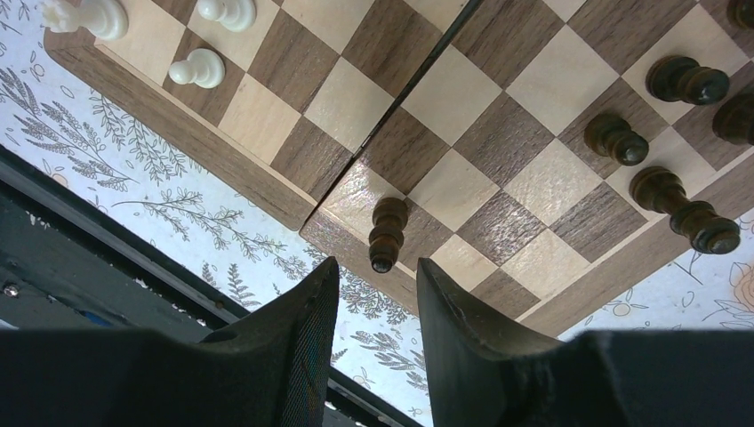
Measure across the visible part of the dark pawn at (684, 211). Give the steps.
Real size ~ 4.6 cm
Endpoints: (637, 174), (733, 250)
Apparent size = sqrt((733 - 637)**2 + (250 - 174)**2) = 122 px
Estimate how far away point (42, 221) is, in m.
0.253
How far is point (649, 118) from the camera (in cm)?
15.0
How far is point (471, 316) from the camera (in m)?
0.087
